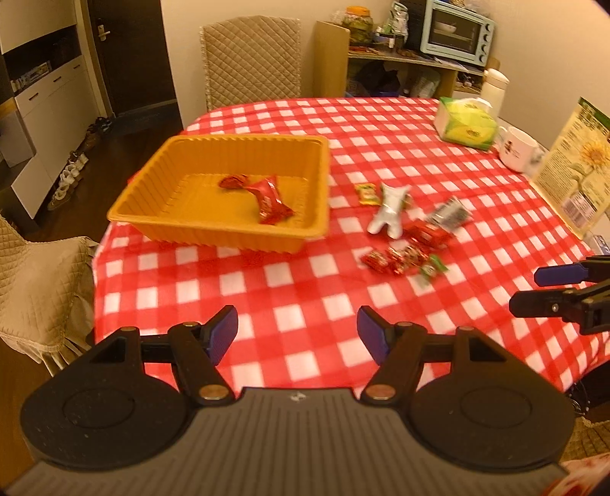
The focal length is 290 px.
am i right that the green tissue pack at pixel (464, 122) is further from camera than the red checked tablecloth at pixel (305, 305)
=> yes
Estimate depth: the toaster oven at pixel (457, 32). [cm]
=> 95.5 centimetres
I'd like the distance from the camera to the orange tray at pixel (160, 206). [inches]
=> 15.5 inches
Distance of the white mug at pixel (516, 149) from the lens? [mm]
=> 467 millimetres
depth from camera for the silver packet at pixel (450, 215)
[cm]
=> 37.3 centimetres
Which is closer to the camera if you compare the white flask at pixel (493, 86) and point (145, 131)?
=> the white flask at pixel (493, 86)
